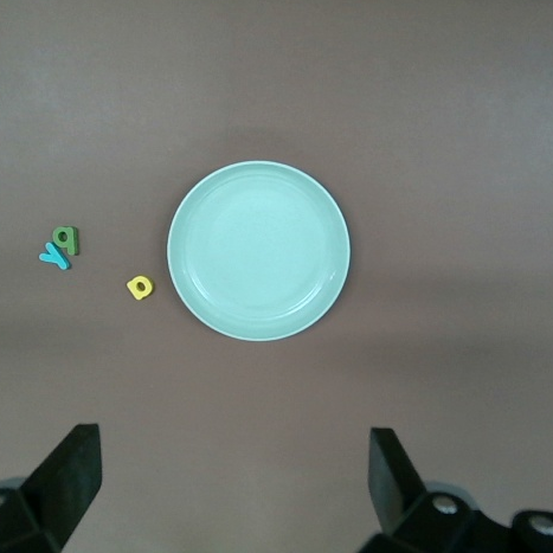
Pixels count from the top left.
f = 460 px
| fingertips to the green plate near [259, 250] | 36.5 cm |
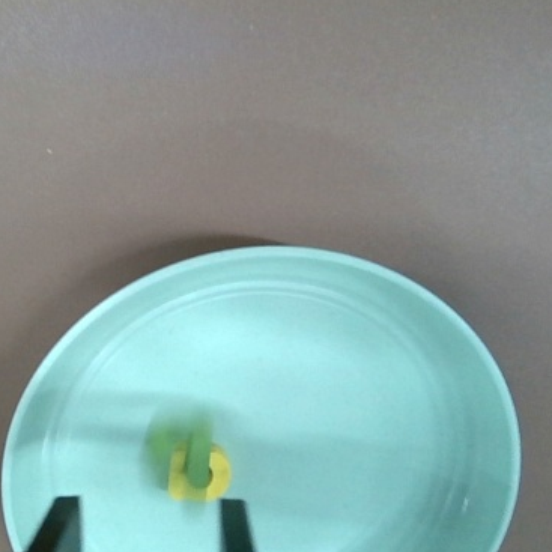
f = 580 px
| fingertips to the green plate near [382, 394] | 11.5 cm |
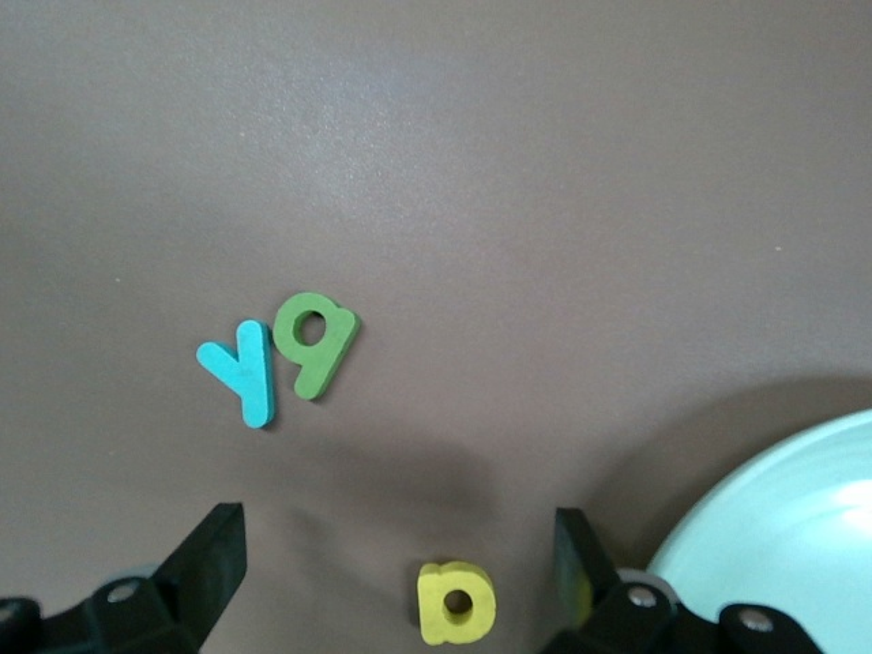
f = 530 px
| fingertips to the yellow letter near [457, 602] | 3.9 cm |
